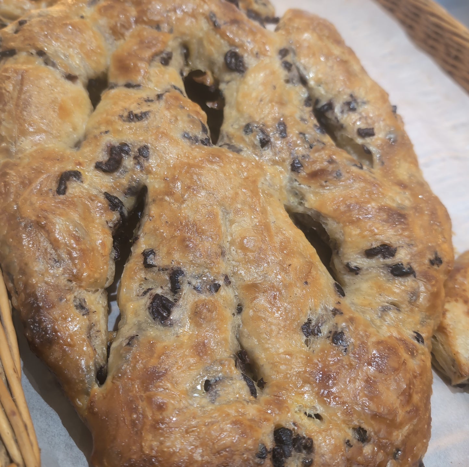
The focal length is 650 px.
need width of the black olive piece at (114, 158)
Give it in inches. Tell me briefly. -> It measures about 0.4 inches.
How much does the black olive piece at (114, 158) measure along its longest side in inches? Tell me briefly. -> around 0.7 inches
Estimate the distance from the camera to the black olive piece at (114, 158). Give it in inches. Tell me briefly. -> The black olive piece at (114, 158) sits about 12.2 inches away.
